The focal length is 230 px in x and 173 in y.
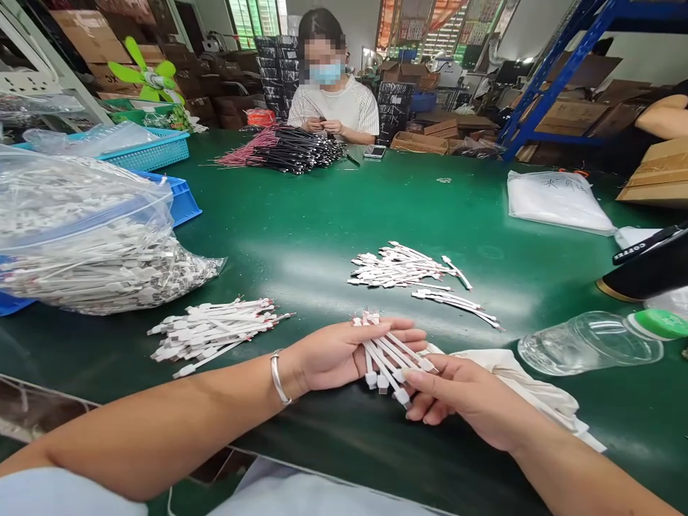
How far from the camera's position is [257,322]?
0.32 m

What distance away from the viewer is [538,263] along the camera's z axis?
0.45 meters

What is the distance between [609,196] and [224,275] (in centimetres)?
118.2

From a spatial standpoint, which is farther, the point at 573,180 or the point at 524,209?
the point at 573,180

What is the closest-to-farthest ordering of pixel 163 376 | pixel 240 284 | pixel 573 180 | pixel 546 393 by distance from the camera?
1. pixel 546 393
2. pixel 163 376
3. pixel 240 284
4. pixel 573 180

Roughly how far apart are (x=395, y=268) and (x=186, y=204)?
1.570ft

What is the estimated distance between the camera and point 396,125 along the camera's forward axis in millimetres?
2128

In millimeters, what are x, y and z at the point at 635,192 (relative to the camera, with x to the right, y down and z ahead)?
(849, -254, 626)

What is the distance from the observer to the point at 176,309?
34.2 cm

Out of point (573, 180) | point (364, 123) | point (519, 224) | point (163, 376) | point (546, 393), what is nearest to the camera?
point (546, 393)

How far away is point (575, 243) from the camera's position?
1.654ft

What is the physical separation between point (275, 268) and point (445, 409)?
1.114ft

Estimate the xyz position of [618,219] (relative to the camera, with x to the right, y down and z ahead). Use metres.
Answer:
(0.785, -0.146, 0.616)

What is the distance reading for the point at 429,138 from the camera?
6.548 feet

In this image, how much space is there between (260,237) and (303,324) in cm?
26.2

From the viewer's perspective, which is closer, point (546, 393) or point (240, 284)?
point (546, 393)

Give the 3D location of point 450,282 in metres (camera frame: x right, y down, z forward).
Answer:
(0.189, 0.057, 0.394)

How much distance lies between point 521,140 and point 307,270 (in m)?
2.30

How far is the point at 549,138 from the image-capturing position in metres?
1.59

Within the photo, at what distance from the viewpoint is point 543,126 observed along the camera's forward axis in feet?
5.05

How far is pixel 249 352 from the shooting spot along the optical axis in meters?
0.30

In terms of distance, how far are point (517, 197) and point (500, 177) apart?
22.3 centimetres

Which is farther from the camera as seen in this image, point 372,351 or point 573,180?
point 573,180
